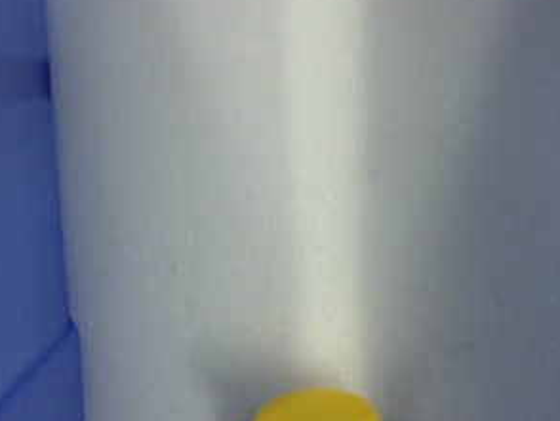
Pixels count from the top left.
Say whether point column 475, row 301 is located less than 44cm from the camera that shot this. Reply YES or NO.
YES

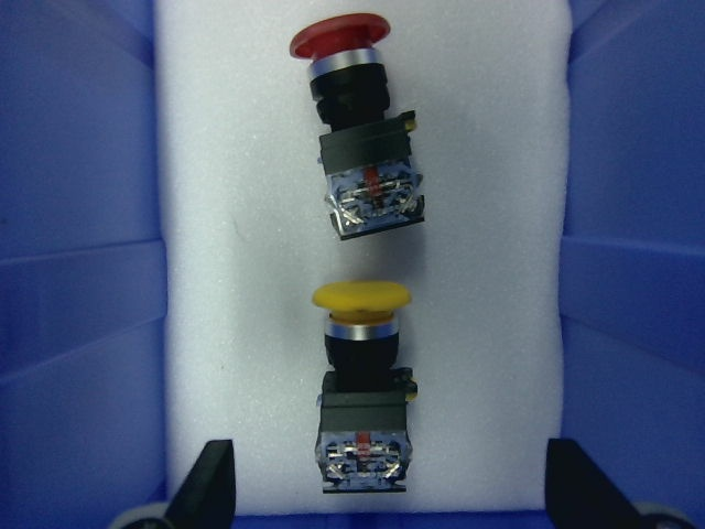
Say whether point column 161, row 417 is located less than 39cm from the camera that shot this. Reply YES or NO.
YES

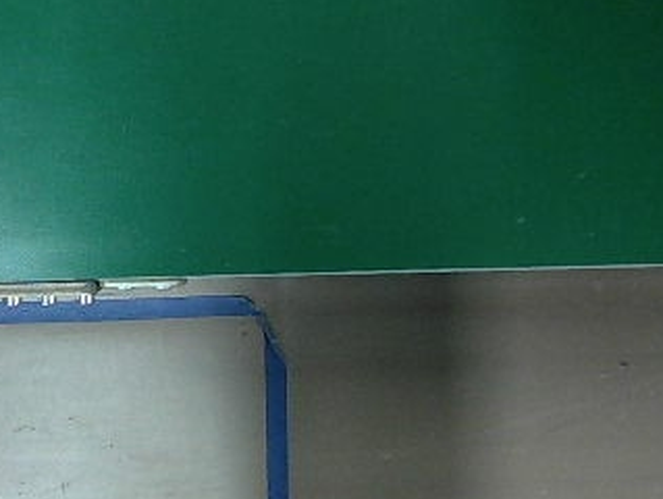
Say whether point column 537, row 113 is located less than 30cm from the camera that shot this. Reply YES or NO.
NO

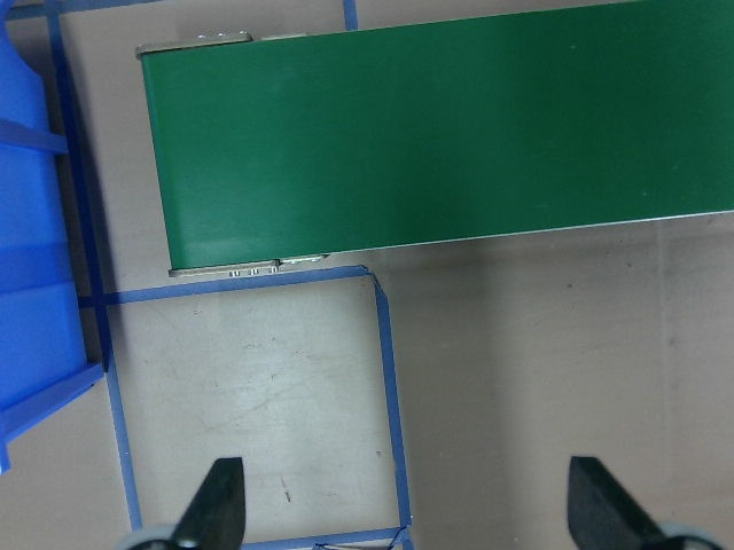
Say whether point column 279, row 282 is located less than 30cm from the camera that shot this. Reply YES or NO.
NO

